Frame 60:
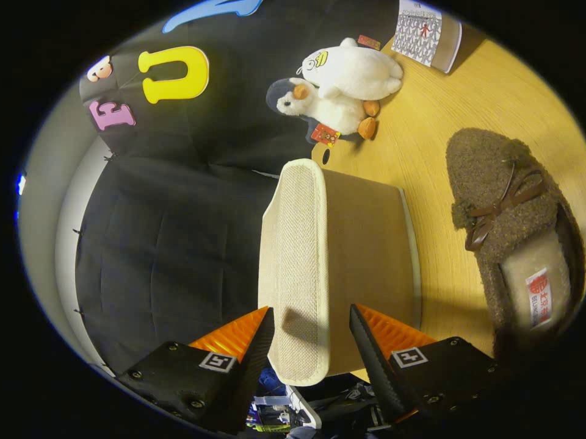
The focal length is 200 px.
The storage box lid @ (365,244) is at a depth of 18.9 centimeters.
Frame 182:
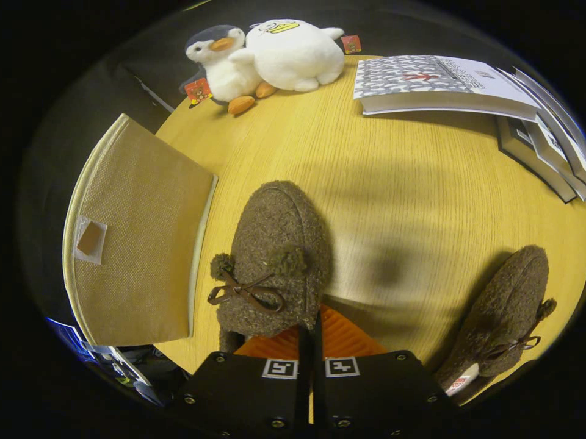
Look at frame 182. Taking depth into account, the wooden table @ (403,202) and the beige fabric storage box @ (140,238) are 26.1 centimeters apart.
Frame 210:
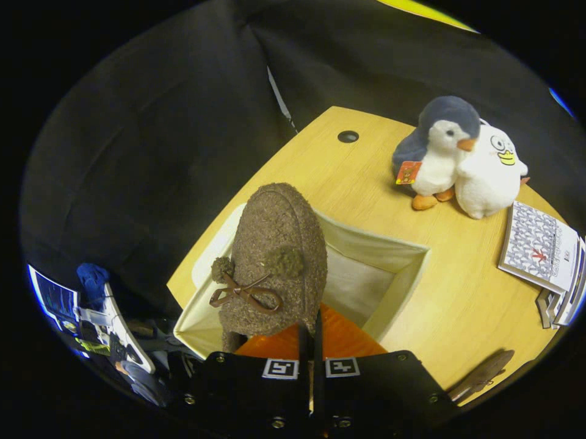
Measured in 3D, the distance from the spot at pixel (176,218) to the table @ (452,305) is 92.0 centimeters.
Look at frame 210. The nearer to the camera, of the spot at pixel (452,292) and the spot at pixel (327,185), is the spot at pixel (452,292).
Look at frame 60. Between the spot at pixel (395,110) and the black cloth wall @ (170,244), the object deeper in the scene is the black cloth wall @ (170,244).
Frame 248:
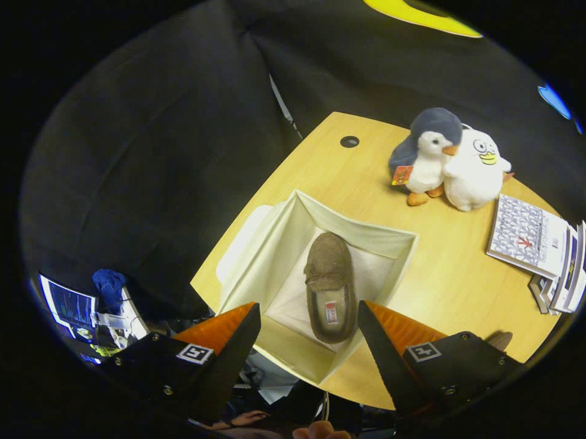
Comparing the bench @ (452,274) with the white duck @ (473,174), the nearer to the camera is the white duck.
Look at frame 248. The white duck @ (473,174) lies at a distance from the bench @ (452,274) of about 23.3 centimeters.
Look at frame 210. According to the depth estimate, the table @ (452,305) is 22.6 centimeters from the camera.
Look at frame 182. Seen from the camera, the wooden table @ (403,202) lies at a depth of 16.8 centimeters.
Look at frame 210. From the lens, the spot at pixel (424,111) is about 20.2 centimeters away.
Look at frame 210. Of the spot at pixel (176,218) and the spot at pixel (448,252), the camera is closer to the spot at pixel (448,252).
